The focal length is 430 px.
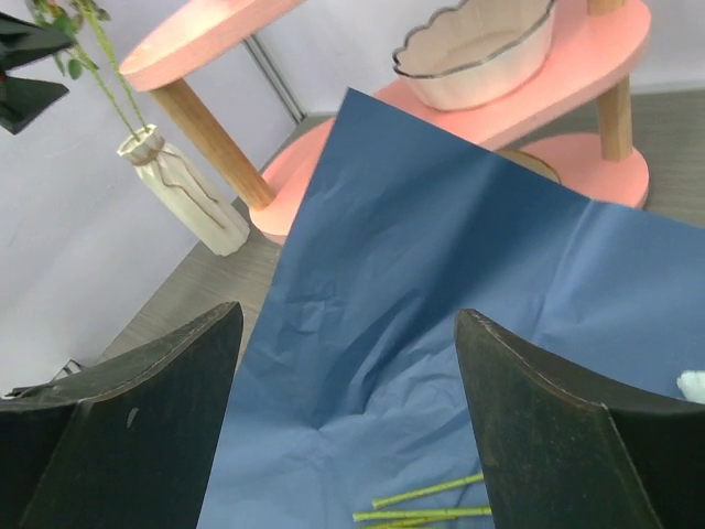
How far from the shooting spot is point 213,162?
38.7 centimetres

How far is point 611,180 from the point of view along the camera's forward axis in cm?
46.2

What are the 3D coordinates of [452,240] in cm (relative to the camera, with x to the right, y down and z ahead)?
(8.7, -2.1, 38.1)

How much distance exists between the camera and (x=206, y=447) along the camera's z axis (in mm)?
117

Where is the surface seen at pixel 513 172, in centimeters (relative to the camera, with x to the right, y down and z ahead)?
(13.6, -7.8, 36.5)

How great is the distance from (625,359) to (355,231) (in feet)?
0.838

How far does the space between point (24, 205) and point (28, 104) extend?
1.022 ft

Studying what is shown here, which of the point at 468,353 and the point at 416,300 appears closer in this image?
the point at 468,353

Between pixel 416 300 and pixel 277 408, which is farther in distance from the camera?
pixel 277 408

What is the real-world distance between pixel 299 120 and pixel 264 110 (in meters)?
0.093

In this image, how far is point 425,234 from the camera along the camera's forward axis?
0.375m

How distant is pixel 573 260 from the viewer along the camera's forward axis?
1.362 feet

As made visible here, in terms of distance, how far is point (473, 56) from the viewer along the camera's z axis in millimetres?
413

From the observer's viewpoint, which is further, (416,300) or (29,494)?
(416,300)

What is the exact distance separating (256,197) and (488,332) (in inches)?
13.31

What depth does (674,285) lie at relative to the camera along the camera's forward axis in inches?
14.72

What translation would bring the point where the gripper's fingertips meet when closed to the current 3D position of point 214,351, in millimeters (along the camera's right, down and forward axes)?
(-37, 7, -27)

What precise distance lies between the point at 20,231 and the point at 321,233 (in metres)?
0.632

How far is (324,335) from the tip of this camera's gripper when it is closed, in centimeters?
27.1

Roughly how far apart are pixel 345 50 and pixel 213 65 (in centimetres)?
28.6

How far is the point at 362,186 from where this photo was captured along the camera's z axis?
1.141ft

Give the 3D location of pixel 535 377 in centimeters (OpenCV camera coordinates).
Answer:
(3.6, 2.3, 8.6)

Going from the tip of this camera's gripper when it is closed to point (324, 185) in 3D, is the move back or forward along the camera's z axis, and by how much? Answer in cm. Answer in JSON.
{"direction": "forward", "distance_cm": 19.5}

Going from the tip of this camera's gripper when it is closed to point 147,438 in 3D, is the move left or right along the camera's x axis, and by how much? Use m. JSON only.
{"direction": "left", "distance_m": 0.038}

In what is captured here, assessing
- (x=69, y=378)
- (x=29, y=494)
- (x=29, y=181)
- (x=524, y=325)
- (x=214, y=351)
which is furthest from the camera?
(x=29, y=181)

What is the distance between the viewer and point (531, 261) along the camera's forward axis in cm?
42.1

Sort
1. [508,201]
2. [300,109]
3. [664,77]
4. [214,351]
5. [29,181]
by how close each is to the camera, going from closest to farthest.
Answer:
[214,351] < [508,201] < [664,77] < [29,181] < [300,109]
